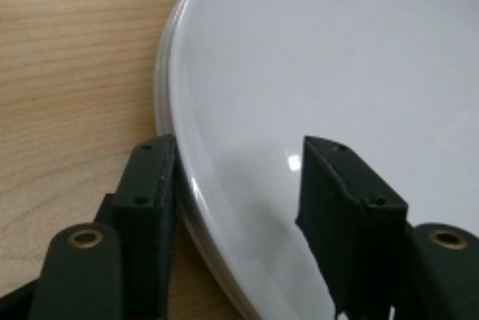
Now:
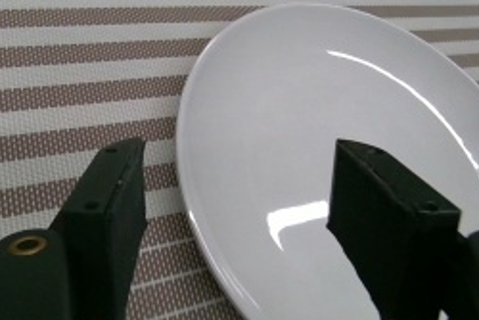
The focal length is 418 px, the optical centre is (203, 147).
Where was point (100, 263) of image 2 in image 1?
on the gripper
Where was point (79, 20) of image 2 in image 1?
out of view
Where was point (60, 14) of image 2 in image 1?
out of view
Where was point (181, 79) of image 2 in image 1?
out of view
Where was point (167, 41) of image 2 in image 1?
out of view
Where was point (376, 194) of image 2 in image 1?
on the gripper
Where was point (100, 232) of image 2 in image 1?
on the gripper
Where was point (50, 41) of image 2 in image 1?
out of view
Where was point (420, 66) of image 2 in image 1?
out of view
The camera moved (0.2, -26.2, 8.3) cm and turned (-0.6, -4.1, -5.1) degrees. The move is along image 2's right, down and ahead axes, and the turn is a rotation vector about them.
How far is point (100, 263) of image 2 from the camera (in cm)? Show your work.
Match in image 1: it moves with the camera, so can't triangulate
Depth by eye ≈ 7.3 cm
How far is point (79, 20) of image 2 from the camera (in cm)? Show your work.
Match in image 1: out of view, so can't triangulate
Depth by eye ≈ 20.5 cm
